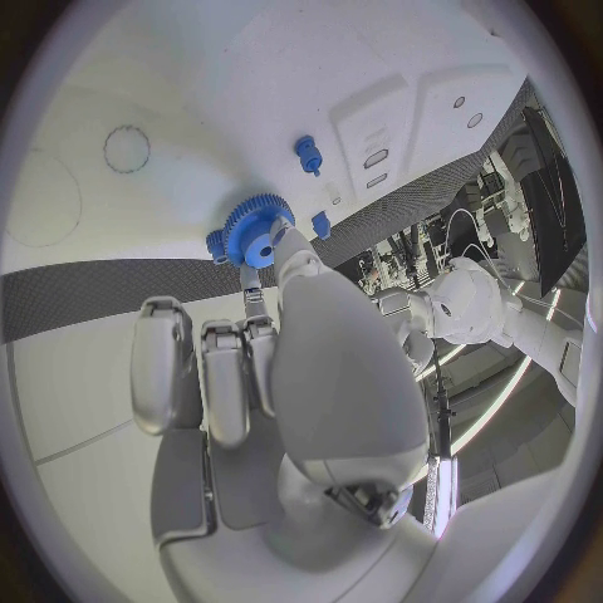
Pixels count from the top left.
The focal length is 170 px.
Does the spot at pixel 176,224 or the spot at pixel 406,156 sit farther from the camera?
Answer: The spot at pixel 406,156
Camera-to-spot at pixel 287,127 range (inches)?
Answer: 3.1 inches
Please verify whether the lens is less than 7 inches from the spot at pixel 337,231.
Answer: No
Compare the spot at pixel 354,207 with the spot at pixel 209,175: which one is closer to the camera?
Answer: The spot at pixel 209,175
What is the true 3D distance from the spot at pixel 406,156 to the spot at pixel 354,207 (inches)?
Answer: 3.7 inches
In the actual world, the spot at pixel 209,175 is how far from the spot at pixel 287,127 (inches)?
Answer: 2.0 inches
